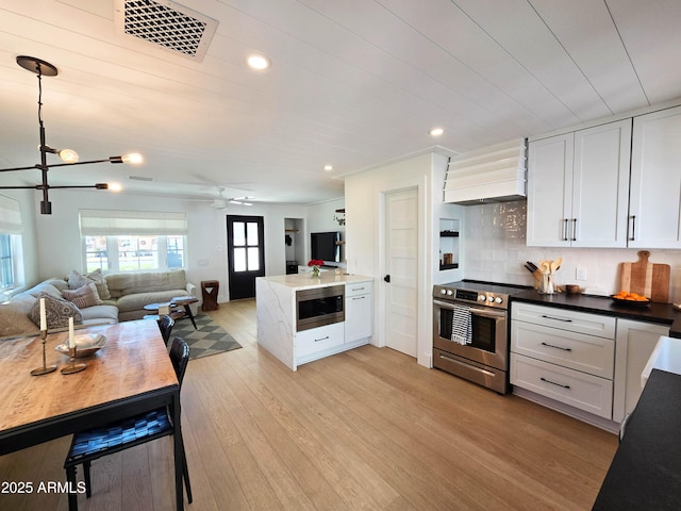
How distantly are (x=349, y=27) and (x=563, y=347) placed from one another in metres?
2.72

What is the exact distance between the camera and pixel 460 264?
3557 millimetres

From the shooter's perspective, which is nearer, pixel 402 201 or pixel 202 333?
pixel 402 201

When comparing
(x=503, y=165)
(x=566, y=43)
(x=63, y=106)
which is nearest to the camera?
(x=566, y=43)

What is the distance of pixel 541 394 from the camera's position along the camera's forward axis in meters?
2.50

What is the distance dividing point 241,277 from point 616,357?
6771 mm

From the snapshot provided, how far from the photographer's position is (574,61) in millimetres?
1593

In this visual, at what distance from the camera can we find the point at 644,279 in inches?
94.2

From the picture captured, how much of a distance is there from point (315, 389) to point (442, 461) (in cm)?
129

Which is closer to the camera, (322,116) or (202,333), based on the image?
(322,116)

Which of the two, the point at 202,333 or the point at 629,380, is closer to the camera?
the point at 629,380

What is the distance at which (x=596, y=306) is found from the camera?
2262 mm

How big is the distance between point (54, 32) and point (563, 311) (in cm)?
358

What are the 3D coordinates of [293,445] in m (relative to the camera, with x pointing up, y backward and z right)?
(-1.35, -2.07, -0.34)

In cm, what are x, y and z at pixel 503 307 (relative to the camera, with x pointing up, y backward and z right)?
(-47, -266, 149)

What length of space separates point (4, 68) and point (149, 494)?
2.51m

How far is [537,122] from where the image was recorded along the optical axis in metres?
2.44

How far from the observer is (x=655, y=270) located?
2344 mm

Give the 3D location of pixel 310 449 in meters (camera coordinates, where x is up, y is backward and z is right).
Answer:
(-1.36, -2.03, -0.21)

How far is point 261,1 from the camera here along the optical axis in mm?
1157

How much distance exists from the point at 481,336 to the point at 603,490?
2.37m

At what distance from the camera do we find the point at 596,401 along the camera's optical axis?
7.25 feet

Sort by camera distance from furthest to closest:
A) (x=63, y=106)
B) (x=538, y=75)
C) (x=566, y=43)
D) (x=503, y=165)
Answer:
(x=503, y=165) → (x=63, y=106) → (x=538, y=75) → (x=566, y=43)
